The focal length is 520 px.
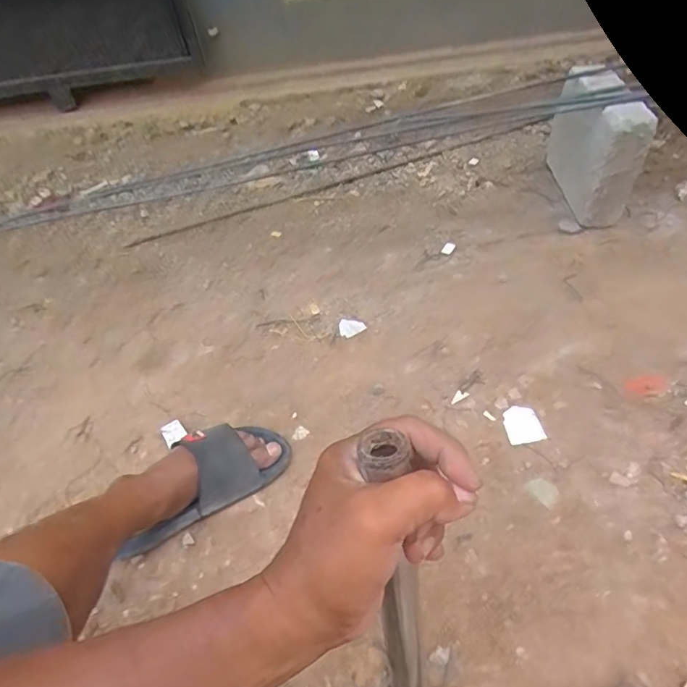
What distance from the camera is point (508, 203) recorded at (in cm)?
107.5

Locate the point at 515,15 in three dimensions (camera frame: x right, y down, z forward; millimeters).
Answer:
(482, -920, 1481)

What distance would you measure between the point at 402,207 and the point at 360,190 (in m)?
0.126

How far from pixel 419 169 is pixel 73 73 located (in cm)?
95.1

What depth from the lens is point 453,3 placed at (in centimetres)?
143.4

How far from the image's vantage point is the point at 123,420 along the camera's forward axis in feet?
2.694

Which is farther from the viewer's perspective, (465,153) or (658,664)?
(465,153)

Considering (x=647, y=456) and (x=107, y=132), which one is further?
(x=107, y=132)

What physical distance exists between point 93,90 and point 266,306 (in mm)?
945

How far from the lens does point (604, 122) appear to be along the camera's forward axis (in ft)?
2.868

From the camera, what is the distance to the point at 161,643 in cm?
22.8

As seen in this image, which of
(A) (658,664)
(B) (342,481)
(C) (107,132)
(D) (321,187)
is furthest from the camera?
(C) (107,132)

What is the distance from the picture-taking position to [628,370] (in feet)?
2.506

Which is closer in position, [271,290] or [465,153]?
[271,290]

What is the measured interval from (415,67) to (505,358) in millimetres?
1063

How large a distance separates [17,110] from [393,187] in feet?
3.425

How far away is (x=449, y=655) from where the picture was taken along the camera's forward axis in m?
0.536

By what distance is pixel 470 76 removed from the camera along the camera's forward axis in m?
1.518

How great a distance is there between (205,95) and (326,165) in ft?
1.486

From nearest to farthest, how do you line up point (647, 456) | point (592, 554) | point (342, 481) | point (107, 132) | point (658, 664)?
point (342, 481) < point (658, 664) < point (592, 554) < point (647, 456) < point (107, 132)

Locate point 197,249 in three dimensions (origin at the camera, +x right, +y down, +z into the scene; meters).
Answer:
(-0.296, -0.191, 1.079)

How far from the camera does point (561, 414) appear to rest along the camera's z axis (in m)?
0.730

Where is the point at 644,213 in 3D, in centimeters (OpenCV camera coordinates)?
(58.4, -25.2, 100.3)
